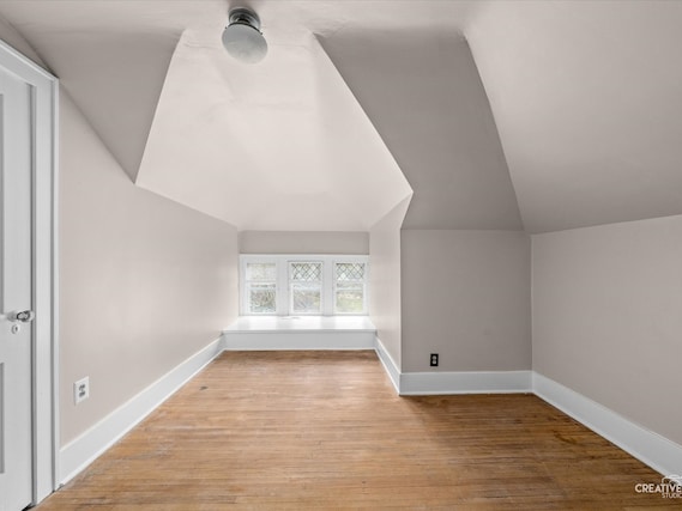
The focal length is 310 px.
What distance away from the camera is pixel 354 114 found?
73.7 inches

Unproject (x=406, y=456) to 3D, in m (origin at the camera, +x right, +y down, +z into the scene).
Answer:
(0.37, 1.14, 1.76)

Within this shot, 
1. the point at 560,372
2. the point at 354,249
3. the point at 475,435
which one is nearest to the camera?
the point at 475,435

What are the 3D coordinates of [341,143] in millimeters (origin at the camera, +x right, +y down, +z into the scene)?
(1, -807, 2240)

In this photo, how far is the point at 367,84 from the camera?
1663 mm

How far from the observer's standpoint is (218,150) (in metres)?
2.42

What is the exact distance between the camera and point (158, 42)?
150 centimetres

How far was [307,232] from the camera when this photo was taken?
4765 mm

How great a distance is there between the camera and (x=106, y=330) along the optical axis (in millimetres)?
1876

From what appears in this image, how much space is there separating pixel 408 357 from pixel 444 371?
0.33 m

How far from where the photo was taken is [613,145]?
1.50 metres

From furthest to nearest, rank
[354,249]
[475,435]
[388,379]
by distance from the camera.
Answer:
[354,249], [388,379], [475,435]

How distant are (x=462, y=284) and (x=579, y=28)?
6.01 feet

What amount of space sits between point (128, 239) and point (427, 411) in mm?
2413

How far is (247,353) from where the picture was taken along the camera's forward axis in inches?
148

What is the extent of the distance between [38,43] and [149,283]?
4.88ft

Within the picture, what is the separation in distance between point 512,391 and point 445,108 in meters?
2.32

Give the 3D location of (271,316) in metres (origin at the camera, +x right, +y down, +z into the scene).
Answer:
(-1.05, 0.92, 4.73)

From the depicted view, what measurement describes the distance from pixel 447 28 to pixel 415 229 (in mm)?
1471

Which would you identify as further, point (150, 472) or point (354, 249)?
point (354, 249)

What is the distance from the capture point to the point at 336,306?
4.83m

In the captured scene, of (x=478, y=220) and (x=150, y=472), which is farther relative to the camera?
(x=478, y=220)
